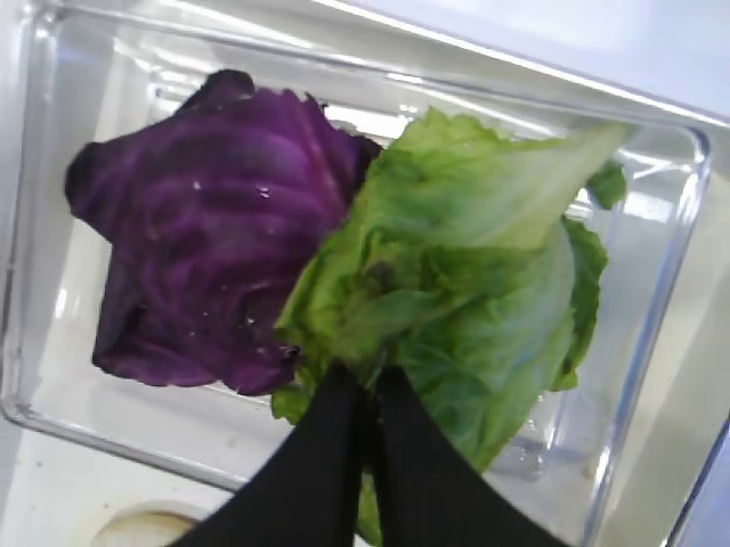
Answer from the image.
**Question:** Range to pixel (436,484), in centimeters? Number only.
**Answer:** 7.5

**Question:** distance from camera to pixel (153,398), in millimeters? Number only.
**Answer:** 229

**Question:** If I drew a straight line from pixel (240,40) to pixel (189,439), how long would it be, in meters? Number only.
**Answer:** 0.157

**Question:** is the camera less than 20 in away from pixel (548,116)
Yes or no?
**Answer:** Yes.

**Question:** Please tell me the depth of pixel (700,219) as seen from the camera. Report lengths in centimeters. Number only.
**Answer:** 18.2

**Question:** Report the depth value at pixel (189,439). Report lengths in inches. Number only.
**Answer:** 9.0

